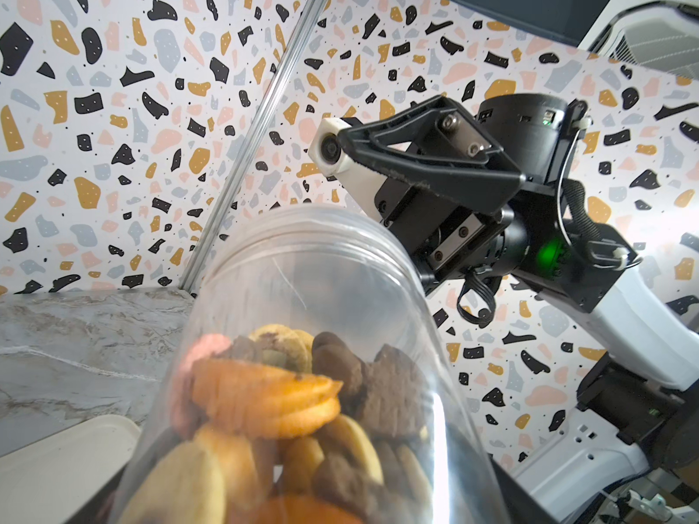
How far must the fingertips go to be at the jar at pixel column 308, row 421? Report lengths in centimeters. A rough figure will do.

Around 5 cm, I'd say.

